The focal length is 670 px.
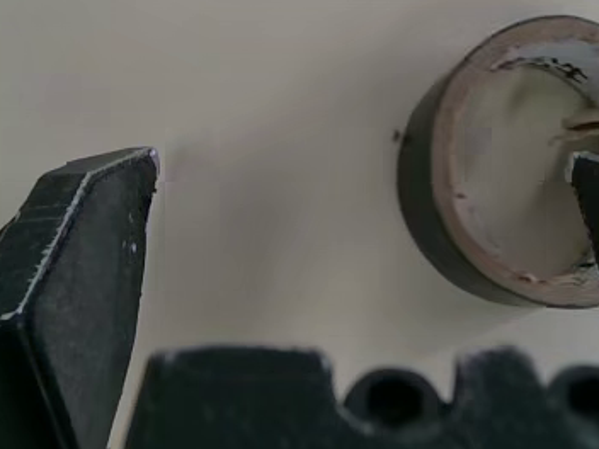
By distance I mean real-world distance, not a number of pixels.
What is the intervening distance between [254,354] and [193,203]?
6.3cm

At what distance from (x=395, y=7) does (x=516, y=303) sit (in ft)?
0.190

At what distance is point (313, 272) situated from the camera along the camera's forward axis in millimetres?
118

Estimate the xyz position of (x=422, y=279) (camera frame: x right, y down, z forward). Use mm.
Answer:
(22, 10, 121)

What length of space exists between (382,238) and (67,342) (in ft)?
0.213

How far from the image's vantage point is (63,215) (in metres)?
0.072

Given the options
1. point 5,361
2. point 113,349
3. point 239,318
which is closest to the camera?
point 5,361

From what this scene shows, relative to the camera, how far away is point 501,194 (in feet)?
0.398

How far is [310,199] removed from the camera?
119 mm

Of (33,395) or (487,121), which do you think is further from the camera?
(487,121)

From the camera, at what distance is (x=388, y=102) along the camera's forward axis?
123 millimetres

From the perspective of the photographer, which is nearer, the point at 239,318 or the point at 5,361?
the point at 5,361

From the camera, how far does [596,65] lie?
11.6cm

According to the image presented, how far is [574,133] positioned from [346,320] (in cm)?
5.4

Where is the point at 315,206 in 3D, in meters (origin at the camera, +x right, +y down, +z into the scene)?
(0.003, -0.003, 0.119)

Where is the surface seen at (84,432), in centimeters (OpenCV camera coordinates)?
(-2.2, 2.1, 7.2)

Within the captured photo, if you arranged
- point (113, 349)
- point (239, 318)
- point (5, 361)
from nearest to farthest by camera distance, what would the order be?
point (5, 361)
point (113, 349)
point (239, 318)

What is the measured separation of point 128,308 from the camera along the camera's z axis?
3.50 inches

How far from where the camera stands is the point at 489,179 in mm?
121

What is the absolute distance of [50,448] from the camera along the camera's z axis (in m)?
0.069

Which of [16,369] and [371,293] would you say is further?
[371,293]

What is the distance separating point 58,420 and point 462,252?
0.062 meters
